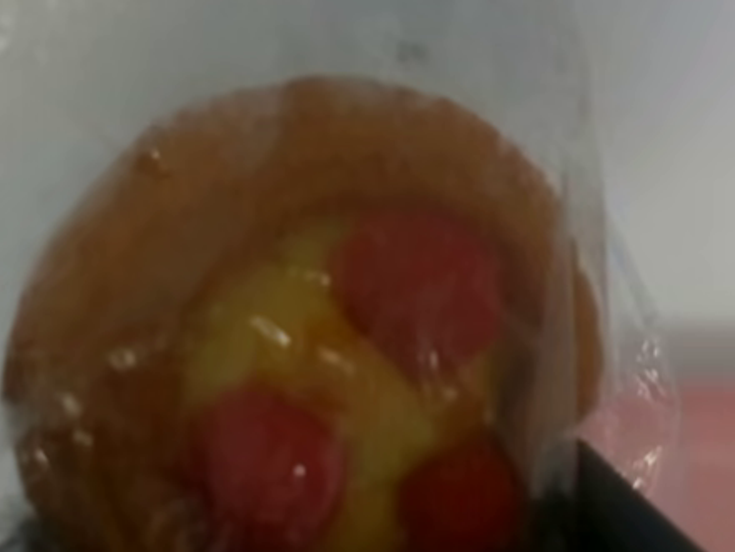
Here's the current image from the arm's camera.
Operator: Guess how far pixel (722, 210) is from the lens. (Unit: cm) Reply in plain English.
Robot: Pixel (722, 210) lies at roughly 27.8 centimeters from the camera.
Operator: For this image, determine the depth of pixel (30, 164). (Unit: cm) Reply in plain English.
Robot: Looking through the camera, pixel (30, 164) is about 26.8 centimeters away.
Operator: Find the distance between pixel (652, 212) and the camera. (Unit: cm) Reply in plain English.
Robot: Measured from the camera, pixel (652, 212) is 27.6 centimeters away.
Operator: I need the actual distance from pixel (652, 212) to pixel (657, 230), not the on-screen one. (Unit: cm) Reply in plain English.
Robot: Straight-line distance, pixel (652, 212) to pixel (657, 230): 0.5 centimeters.
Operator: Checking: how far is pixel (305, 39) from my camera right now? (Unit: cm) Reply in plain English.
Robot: The estimated depth of pixel (305, 39) from the camera is 28.1 centimeters.
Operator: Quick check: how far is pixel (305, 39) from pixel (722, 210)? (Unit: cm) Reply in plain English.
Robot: Measured in 3D, the distance from pixel (305, 39) to pixel (722, 210) is 12.2 centimeters.
